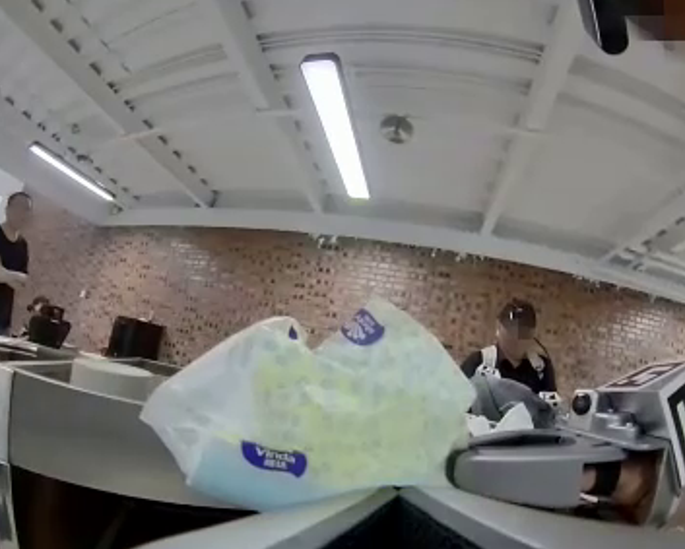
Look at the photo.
Which is at a greater distance from the camera, the surface at (464, 319) or the surface at (334, 270)?
1: the surface at (334, 270)
2: the surface at (464, 319)
1
Is the surface at (146, 272) less than 2 m out from the lens?
1: No
2: Yes
1
Depth estimate for the surface at (185, 359), please.
1: 1.8 m
2: 2.6 m
3: 1.2 m
2
